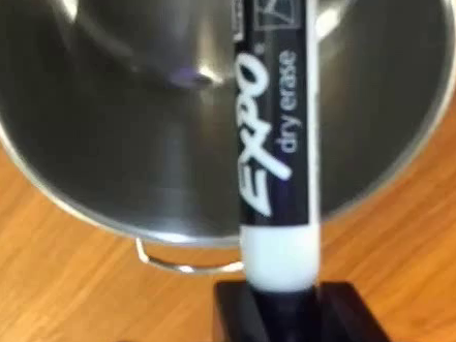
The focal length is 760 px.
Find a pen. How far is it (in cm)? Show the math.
Position in the image: (276, 82)
Edges: (239, 136), (317, 135)
Size in pixels = sqrt((317 - 239)^2 + (136 - 135)^2) = 78 px
Real size ≈ 1.5 cm
Depth = focal length * real size / size in pixels = 760 * 1.5 / 78 = 14.6 cm
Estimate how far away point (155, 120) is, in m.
0.218
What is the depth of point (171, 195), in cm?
19.9
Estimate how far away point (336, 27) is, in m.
0.210
